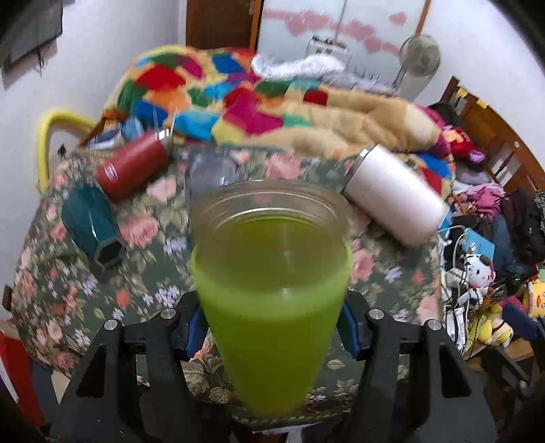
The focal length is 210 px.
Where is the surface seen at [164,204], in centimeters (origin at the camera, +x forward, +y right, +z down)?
(25.6, -14.6, -2.0)

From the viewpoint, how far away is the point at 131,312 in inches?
6.97

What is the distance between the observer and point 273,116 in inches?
21.83

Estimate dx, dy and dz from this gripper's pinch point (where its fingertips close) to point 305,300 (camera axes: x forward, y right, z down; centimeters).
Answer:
(-6.1, 1.2, -0.6)

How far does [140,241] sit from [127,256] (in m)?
0.027

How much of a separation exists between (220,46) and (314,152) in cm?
248.9

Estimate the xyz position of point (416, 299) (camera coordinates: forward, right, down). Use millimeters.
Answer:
(222, 196, 109)

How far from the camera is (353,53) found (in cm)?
140.6

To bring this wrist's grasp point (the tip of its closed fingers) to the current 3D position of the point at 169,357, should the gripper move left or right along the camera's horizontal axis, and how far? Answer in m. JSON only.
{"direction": "left", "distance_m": 0.034}

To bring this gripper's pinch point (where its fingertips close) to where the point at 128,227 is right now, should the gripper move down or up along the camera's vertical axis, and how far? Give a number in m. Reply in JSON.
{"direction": "up", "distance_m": 0.024}

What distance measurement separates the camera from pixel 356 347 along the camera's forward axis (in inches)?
2.55

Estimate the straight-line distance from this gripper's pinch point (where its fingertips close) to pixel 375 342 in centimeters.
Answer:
8.0

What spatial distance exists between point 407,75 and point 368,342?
8.000ft

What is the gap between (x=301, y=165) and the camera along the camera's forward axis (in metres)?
0.317

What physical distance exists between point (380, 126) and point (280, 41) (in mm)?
1632

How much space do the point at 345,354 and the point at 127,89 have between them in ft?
2.875

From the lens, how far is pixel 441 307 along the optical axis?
219mm

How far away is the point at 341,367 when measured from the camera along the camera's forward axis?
0.577 feet

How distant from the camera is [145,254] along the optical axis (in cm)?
21.6

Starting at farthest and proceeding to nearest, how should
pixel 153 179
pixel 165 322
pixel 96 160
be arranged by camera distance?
1. pixel 96 160
2. pixel 153 179
3. pixel 165 322

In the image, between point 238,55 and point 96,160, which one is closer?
point 96,160

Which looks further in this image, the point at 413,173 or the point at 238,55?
the point at 238,55

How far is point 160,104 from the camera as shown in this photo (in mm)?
470

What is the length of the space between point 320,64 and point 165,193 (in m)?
0.862

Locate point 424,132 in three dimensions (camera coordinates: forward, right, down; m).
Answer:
(0.511, 0.497, -0.287)

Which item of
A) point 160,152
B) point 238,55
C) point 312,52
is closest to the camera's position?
point 160,152

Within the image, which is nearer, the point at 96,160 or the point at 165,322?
the point at 165,322
